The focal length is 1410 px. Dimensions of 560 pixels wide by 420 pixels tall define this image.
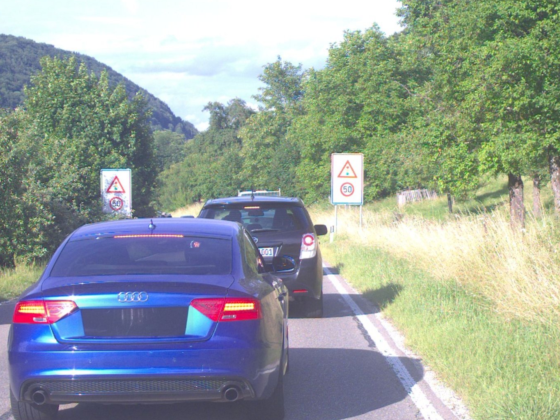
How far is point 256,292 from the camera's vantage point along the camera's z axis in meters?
8.73

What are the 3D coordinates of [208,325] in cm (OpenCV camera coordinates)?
(-43, 70, 856)

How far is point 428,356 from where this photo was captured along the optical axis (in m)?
13.8

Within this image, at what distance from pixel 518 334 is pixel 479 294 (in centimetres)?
544

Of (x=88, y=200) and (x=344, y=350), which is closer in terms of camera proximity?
(x=344, y=350)

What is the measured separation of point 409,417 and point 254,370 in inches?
72.2

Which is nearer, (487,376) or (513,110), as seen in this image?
(487,376)

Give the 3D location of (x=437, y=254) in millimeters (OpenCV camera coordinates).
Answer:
(2935, 817, 26146)

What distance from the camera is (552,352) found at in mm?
11821

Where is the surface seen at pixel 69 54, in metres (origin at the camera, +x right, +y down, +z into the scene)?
(-9.50, -6.98, 63.77)

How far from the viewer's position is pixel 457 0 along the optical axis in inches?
1351

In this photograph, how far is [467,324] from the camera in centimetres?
1568

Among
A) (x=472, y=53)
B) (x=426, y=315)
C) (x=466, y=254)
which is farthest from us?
(x=472, y=53)

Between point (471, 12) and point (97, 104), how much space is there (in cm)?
3394

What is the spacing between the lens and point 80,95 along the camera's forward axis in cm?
6353

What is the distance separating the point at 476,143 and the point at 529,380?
76.2 ft

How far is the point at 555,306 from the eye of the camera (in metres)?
14.1

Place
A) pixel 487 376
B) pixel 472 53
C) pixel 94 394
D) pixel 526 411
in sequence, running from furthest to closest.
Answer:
pixel 472 53, pixel 487 376, pixel 526 411, pixel 94 394

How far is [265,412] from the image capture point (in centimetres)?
908

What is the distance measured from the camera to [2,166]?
33.4m

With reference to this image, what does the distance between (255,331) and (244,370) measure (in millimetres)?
268

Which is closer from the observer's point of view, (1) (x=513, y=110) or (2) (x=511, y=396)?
(2) (x=511, y=396)

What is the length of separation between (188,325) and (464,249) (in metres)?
15.0
